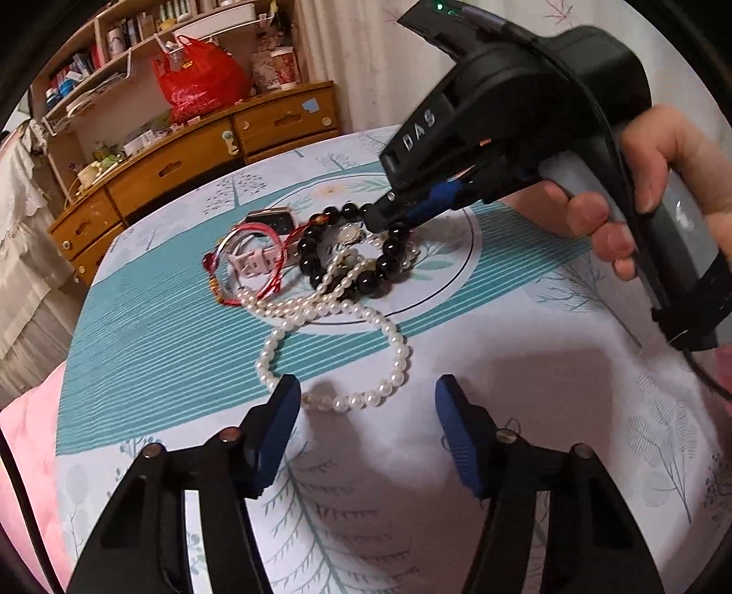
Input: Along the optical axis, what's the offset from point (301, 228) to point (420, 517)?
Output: approximately -10.1 centimetres
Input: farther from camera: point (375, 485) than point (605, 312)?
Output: no
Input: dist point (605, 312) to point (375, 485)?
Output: approximately 18.0 centimetres
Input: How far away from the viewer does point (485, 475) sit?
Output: approximately 6.2 centimetres
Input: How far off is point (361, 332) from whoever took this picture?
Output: approximately 15.7 centimetres
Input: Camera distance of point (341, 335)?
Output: approximately 15.7 centimetres
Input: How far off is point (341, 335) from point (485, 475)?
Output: approximately 11.0 centimetres
